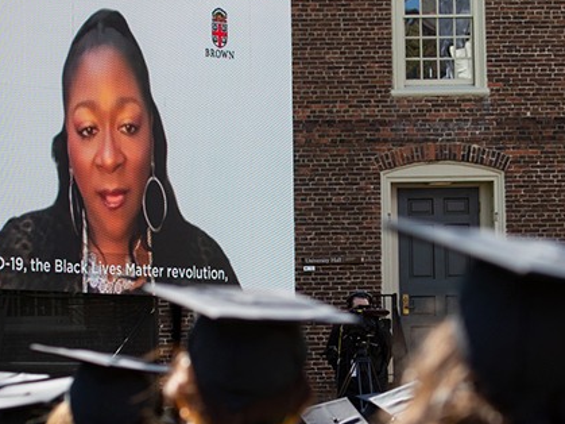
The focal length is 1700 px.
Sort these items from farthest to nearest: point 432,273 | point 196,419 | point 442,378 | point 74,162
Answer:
point 432,273 → point 74,162 → point 196,419 → point 442,378

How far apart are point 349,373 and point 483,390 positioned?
18.9 meters

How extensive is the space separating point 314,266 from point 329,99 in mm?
2431

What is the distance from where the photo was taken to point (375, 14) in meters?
24.8

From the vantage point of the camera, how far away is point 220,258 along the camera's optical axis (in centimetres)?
2059

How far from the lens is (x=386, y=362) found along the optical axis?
21.7m

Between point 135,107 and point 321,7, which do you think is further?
point 321,7

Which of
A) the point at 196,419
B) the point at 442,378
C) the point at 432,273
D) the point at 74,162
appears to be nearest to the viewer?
the point at 442,378

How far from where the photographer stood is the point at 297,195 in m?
24.5

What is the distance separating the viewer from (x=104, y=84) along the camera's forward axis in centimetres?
2017

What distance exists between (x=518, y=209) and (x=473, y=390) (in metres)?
22.5

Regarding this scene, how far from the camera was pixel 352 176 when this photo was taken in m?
24.5

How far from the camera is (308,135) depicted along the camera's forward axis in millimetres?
24597

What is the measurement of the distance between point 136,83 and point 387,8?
5774mm

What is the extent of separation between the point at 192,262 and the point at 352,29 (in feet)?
19.2

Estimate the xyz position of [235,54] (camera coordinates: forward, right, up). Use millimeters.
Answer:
(20965, -576, 1923)

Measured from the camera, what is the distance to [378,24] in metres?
24.8

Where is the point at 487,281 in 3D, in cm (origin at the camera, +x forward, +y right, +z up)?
(244, 30, -10)

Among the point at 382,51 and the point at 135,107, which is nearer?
the point at 135,107

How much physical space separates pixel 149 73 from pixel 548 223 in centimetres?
707

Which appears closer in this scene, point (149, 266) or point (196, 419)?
point (196, 419)

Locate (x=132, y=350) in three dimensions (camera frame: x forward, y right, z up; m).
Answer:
(20.80, -1.82, -1.69)

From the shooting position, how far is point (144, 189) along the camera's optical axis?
66.4ft
